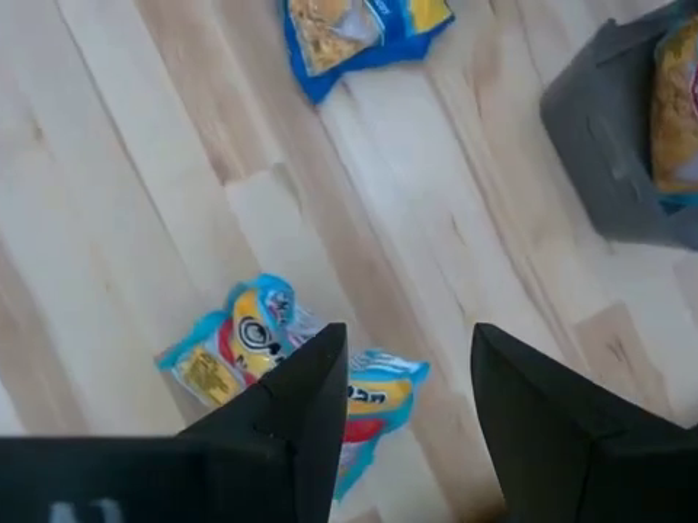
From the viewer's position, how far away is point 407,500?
32.0 cm

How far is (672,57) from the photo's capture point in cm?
29.3

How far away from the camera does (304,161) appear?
1.037ft

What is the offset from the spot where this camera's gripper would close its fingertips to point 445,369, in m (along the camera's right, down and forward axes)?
(0.052, 0.055, 0.212)

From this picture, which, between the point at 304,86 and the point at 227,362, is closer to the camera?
the point at 227,362

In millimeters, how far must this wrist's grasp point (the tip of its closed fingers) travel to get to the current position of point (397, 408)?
158

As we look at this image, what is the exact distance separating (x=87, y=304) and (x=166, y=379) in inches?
2.76

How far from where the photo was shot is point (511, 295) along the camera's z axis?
323 millimetres

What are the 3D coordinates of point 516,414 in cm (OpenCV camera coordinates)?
(2.8, 2.6, 7.8)

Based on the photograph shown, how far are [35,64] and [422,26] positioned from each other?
24.7 cm

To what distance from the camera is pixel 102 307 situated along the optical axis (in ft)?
1.013

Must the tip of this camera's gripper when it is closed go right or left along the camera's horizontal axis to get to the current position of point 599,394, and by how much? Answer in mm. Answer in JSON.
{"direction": "right", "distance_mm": 23}

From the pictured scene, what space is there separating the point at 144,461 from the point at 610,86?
0.356 metres

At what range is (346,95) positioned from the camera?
31.8 cm

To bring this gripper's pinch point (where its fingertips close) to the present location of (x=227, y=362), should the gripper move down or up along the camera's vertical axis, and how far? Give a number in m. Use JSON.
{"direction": "down", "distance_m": 0.036}

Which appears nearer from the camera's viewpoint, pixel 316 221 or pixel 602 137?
pixel 602 137

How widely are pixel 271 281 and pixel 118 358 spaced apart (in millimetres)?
137

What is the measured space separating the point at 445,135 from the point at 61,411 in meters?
0.312

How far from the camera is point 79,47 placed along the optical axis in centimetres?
30.7

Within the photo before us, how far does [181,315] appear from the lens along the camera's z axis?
312 millimetres

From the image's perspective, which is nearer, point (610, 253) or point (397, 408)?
point (397, 408)

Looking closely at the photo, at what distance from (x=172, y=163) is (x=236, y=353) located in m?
0.140

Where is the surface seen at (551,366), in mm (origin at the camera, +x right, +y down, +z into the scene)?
(35, 18, 80)

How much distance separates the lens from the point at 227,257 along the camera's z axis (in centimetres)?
31.3

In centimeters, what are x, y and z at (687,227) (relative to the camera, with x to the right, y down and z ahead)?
(18.9, -1.9, 25.4)
